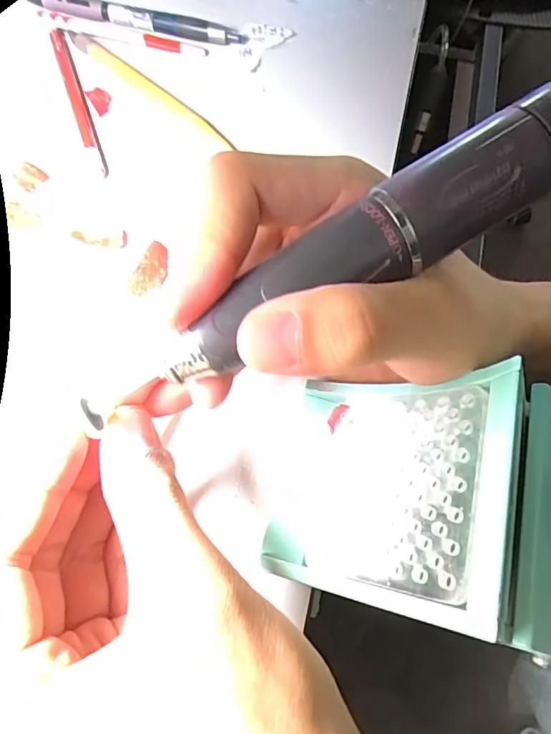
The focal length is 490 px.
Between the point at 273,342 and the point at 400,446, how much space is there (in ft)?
0.231

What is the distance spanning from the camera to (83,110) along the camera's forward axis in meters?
0.274

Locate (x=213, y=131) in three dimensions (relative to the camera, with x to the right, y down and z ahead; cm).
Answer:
(-3.4, -12.9, 26.6)

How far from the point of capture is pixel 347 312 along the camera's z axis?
11.5cm

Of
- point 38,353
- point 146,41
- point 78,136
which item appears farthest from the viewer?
point 146,41

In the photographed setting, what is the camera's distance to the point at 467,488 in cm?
14.1

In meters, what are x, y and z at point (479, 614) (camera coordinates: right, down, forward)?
(0.050, 0.061, 0.120)

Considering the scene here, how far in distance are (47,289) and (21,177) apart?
0.068 meters

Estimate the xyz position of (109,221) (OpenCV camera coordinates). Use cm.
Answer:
(-8.5, -7.4, 24.7)

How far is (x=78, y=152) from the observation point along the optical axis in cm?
26.1

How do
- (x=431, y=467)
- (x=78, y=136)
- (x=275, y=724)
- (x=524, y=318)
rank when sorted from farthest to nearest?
(x=78, y=136), (x=524, y=318), (x=431, y=467), (x=275, y=724)

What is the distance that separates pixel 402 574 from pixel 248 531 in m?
0.065

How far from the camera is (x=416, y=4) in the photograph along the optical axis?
0.322m

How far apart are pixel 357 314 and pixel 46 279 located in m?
0.181

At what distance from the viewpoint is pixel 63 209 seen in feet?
0.813

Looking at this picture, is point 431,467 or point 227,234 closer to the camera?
point 227,234

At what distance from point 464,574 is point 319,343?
0.074 m

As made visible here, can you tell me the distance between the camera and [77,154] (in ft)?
0.857

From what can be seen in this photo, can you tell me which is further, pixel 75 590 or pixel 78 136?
pixel 78 136

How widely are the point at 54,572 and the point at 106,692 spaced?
4.4 centimetres

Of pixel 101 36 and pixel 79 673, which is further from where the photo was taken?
pixel 101 36

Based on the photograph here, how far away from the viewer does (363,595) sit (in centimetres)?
15.1

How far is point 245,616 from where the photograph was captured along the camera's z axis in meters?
0.120
